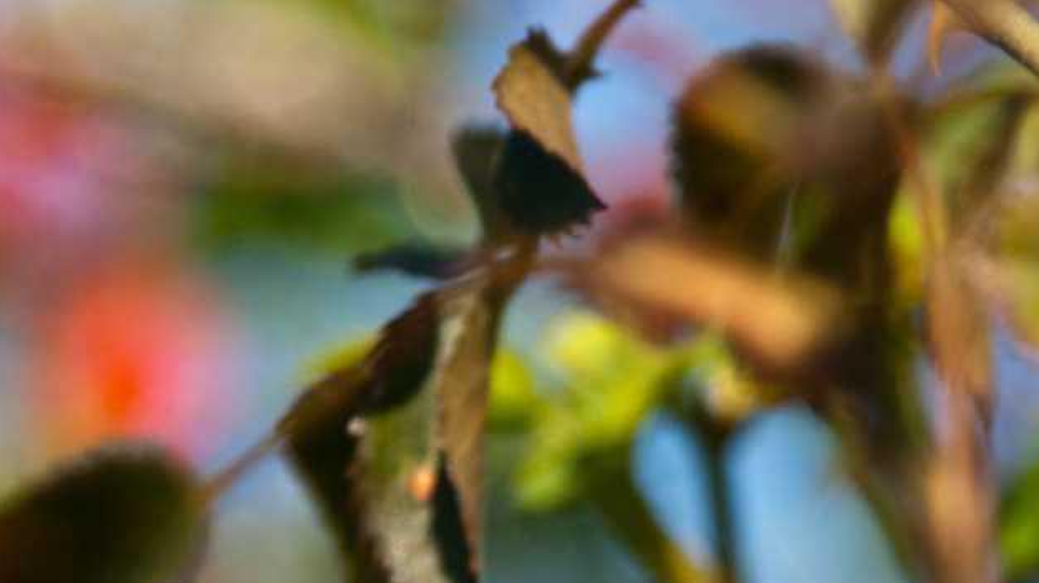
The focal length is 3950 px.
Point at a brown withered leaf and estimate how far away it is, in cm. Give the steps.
Position in the image: (723, 298)
Edges: (597, 257), (844, 337)
Size in the image = √((844 - 597)² + (337 - 257)²) = 260 px
Real size ≈ 1.4 cm
Distance = focal length · real size / size in the image = 3950 · 1.4 / 260 = 21.3 cm
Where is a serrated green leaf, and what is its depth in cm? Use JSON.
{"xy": [436, 476], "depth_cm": 26.0}
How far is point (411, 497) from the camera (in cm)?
26.2
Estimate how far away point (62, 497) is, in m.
0.233
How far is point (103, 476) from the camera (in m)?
0.234
